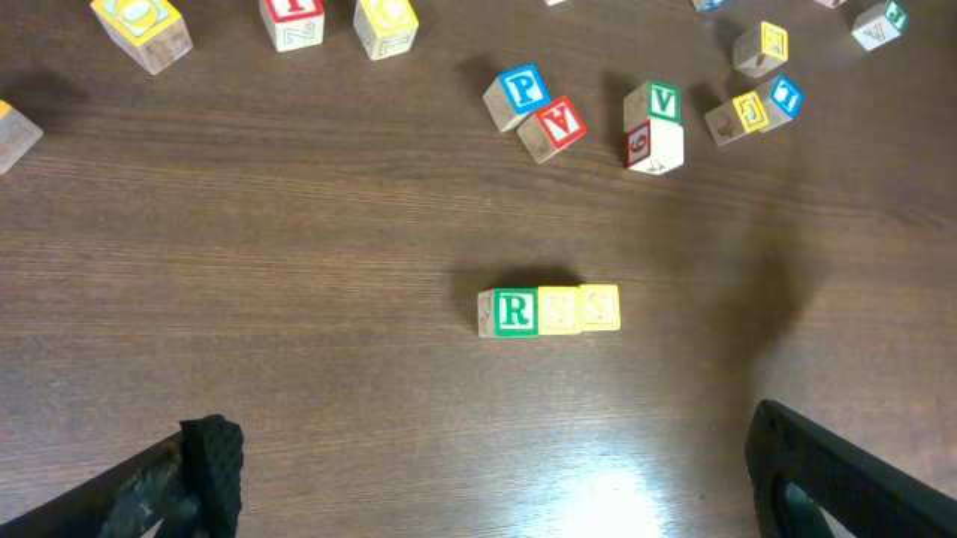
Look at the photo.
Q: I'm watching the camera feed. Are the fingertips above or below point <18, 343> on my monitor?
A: below
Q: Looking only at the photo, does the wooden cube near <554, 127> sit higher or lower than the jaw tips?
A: higher
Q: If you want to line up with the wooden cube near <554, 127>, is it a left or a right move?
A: right
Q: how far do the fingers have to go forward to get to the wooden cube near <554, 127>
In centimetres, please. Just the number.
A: 27.3
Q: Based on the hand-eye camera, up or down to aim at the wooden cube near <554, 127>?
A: up
